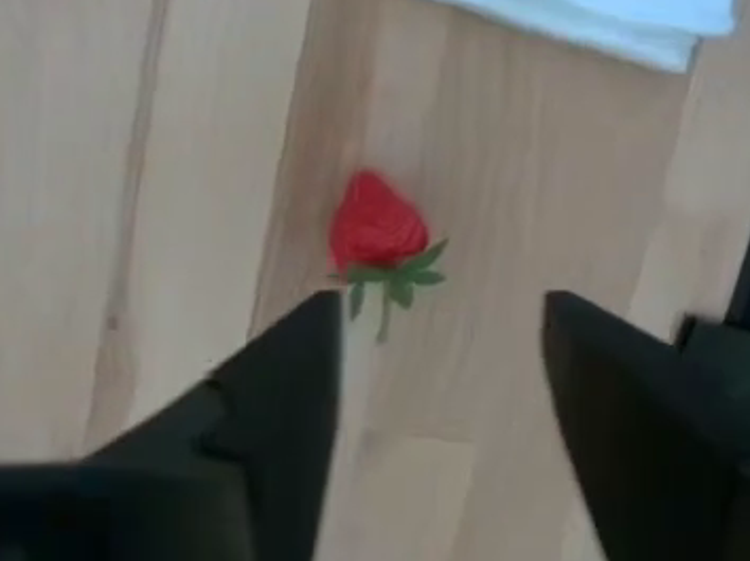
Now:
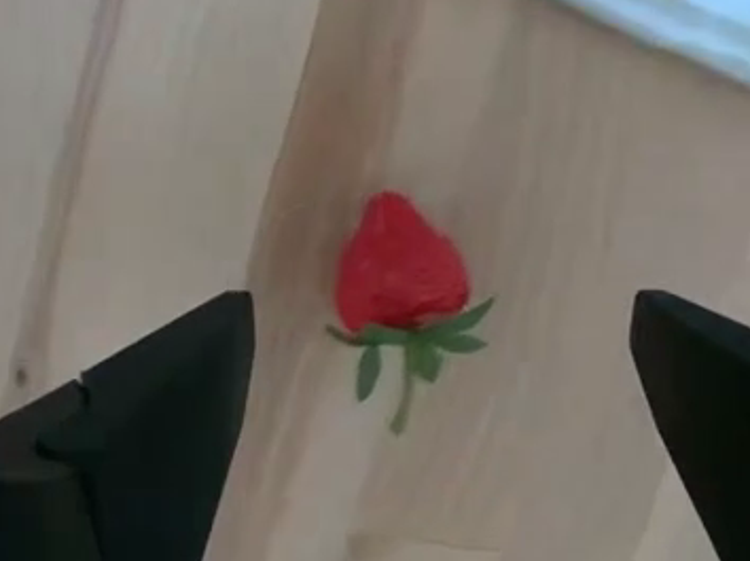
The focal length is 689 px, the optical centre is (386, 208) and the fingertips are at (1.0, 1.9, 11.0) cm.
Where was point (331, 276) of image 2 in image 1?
[327, 235]
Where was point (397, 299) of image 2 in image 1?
[374, 248]
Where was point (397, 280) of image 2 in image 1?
[374, 235]
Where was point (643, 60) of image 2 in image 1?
[555, 52]
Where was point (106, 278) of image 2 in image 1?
[167, 249]
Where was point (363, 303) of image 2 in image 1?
[350, 253]
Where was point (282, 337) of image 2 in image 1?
[296, 283]
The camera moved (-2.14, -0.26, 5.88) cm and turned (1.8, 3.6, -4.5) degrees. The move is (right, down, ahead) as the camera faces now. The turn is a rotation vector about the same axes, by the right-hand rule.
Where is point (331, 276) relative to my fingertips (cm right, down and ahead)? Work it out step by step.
Match in image 1: (327, 235)
Lens distortion: small
Corrected for the turn = (327, 235) rotated by (-1.8, -3.6, 4.5) degrees = (280, 251)
Shift in x = 280 - 331 = -51 px
Pixels from centre = 280 - 386 = -106 px
Depth = (focal length * move right - pixels from centre * move ahead) / shift = (689 * (-2.14) - (-106) * 5.88) / (-51) = (-1474.46 - (-623.28)) / (-51) = -851.18 / (-51) = 16.7 cm
Right of the camera = (x - centre x) * depth / focal length = (331 - 386) * 16.7 / 689 = -1.3 cm
Down from the camera = (y - centre y) * depth / focal length = (276 - 208) * 16.7 / 689 = 1.6 cm
From the fingertips = (right, down, depth) - fingertips = (-1.3, 1.6, 16.7) - (1.0, 1.9, 11.0) = (-2.3, -0.3, 5.7) cm
Between the fingers? no
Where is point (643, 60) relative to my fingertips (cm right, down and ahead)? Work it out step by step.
Match in image 1: (555, 52)
Lens distortion: small
Corrected for the turn = (555, 52) rotated by (-1.8, -3.6, 4.5) degrees = (519, 88)
Shift in x = 519 - 643 = -124 px
Pixels from centre = 519 - 386 = 133 px
Depth = (focal length * move right - pixels from centre * move ahead) / shift = (689 * (-2.14) - 133 * 5.88) / (-124) = (-1474.46 - 782.04) / (-124) = -2256.5 / (-124) = 18.2 cm
Right of the camera = (x - centre x) * depth / focal length = (643 - 386) * 18.2 / 689 = 6.8 cm
Down from the camera = (y - centre y) * depth / focal length = (60 - 208) * 18.2 / 689 = -3.9 cm
From the fingertips = (right, down, depth) - fingertips = (6.8, -3.9, 18.2) - (1.0, 1.9, 11.0) = (5.8, -5.8, 7.2) cm
Between the fingers? no
